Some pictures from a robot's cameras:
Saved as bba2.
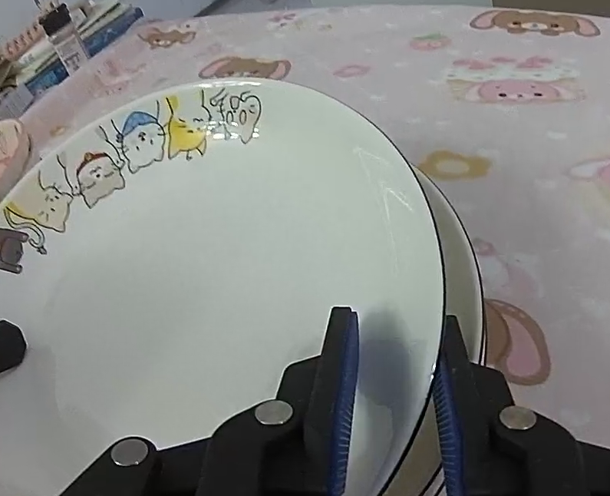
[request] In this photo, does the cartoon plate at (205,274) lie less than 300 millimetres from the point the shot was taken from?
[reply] Yes.
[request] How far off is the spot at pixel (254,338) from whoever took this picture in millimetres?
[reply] It's 156 millimetres away.
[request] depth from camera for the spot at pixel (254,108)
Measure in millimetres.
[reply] Around 189 millimetres.
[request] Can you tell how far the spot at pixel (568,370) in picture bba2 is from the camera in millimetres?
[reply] I'd say 142 millimetres.
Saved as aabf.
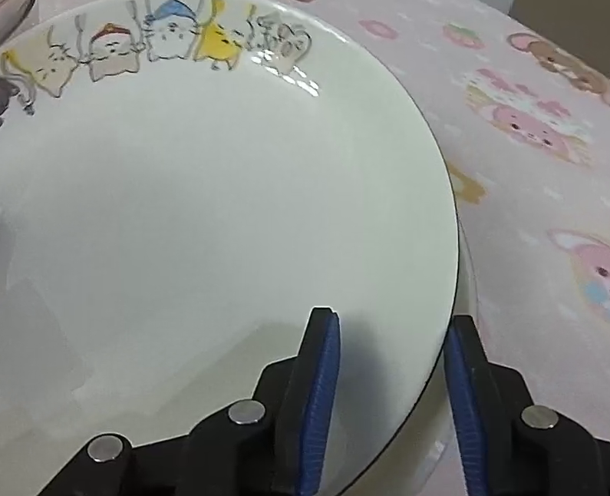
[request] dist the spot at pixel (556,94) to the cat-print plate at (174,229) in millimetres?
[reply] Close to 258 millimetres.
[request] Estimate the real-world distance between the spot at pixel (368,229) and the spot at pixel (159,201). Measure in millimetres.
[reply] It comes to 83 millimetres.
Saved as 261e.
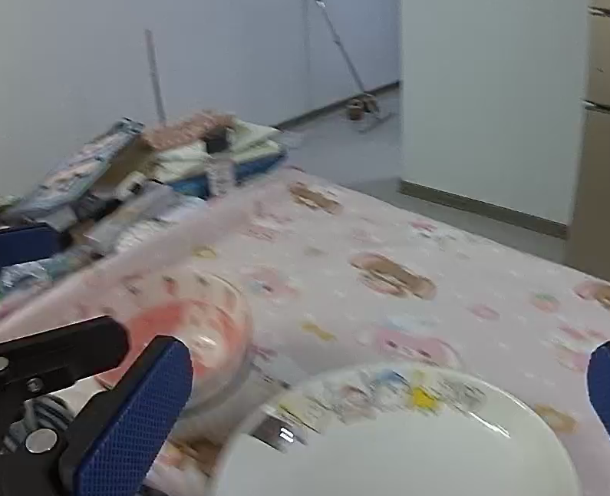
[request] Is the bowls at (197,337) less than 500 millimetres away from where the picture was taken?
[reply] Yes.
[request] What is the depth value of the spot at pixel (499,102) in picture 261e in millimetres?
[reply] The spot at pixel (499,102) in picture 261e sits about 1691 millimetres away.
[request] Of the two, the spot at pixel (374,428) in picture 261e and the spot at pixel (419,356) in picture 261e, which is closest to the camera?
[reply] the spot at pixel (374,428) in picture 261e
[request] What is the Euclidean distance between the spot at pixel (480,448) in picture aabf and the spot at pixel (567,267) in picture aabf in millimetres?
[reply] That's roughly 158 millimetres.
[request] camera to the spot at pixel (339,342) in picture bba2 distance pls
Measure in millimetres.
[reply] About 104 millimetres.
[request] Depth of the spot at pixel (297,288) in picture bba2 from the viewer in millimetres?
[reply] The camera is 157 millimetres from the spot at pixel (297,288) in picture bba2.
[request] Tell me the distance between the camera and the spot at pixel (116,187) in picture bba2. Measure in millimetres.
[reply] Depth: 209 millimetres.
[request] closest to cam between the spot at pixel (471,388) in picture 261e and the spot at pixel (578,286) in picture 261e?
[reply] The spot at pixel (471,388) in picture 261e, I think.
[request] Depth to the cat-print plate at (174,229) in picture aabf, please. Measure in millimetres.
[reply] Around 174 millimetres.
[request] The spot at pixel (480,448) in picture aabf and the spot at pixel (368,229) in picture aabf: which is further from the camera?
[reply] The spot at pixel (368,229) in picture aabf is more distant.
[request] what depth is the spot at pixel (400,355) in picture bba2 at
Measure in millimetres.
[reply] 114 millimetres, roughly.
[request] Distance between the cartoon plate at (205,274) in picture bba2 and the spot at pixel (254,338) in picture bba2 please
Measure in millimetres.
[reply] I'd say 36 millimetres.
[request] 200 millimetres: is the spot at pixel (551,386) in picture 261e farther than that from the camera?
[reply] Yes.
